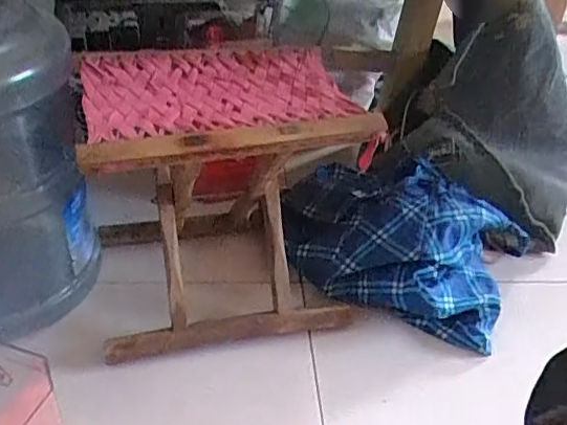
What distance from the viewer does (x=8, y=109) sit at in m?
0.632

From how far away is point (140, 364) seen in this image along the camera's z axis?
2.387ft

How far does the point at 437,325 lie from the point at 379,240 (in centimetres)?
13.8

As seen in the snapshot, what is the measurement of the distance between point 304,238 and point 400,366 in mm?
217

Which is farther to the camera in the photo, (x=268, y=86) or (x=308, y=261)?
(x=308, y=261)

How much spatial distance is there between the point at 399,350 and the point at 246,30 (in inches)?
23.11

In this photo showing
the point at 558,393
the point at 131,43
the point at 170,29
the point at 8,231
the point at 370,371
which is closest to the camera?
the point at 558,393

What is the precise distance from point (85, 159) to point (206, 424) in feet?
1.177

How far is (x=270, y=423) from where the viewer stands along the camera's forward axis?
2.352 ft

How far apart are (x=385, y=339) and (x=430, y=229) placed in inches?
6.34

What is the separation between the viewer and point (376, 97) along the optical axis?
1.272m

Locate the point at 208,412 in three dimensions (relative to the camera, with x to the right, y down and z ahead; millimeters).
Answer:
(-92, 244, 722)

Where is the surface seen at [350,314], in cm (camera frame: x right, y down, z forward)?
(9.1, 13.9, 80.6)

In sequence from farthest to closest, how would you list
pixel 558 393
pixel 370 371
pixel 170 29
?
pixel 170 29, pixel 370 371, pixel 558 393

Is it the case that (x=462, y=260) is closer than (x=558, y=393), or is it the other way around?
(x=558, y=393)

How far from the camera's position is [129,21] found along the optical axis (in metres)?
1.148

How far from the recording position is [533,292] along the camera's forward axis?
2.966 feet

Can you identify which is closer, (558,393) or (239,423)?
(558,393)

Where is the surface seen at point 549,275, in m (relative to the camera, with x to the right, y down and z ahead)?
(0.431, 0.103, 0.963)

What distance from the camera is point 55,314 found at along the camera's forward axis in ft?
2.516

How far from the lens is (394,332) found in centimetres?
81.5

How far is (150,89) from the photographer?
0.671 meters

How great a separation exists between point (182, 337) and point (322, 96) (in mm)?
345
